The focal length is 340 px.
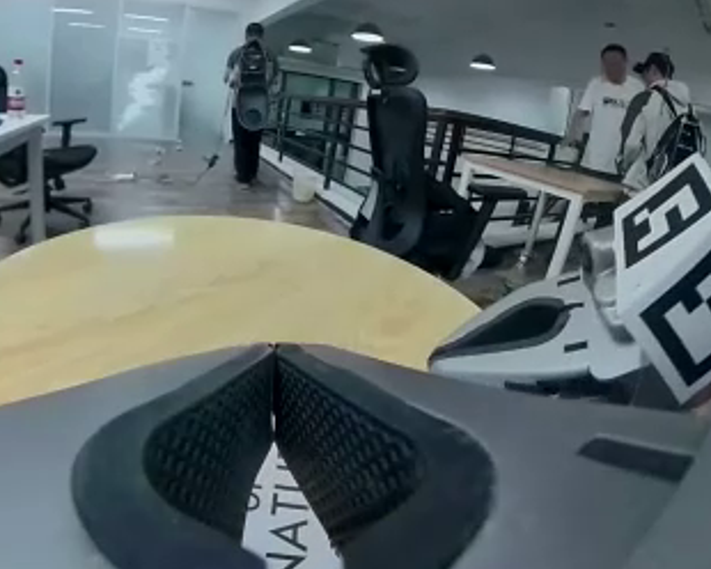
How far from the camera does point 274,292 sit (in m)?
0.401

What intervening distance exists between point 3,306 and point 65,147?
2.092m

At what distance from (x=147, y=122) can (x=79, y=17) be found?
1996mm

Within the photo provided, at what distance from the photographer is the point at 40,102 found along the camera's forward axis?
10.511 ft

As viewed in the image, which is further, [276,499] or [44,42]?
[44,42]

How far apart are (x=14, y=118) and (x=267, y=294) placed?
4.132 feet

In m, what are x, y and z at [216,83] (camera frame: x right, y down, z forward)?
(-2.140, -3.139, 4.532)

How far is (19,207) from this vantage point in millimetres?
1458

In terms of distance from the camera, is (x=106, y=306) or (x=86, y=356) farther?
(x=106, y=306)

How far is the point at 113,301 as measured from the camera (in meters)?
0.302

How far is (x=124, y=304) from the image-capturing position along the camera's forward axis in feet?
1.004

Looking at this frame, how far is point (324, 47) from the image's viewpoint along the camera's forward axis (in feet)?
16.351

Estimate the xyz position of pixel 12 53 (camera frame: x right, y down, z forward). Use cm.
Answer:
(-483.0, -299.3, 261.2)

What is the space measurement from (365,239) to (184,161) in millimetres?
3282

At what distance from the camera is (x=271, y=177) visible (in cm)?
369.7

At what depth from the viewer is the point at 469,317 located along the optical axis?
0.440 meters

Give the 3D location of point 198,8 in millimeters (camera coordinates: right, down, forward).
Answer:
(-2263, -4135, 3737)

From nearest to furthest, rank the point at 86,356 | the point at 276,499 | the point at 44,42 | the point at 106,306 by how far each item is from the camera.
the point at 276,499
the point at 86,356
the point at 106,306
the point at 44,42

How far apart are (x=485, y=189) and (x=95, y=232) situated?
116.2 cm

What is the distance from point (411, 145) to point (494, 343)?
1.011 metres

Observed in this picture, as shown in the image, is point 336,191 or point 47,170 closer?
point 47,170

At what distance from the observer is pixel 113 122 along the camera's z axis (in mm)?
3973

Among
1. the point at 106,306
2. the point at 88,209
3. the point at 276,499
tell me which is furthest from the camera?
the point at 88,209
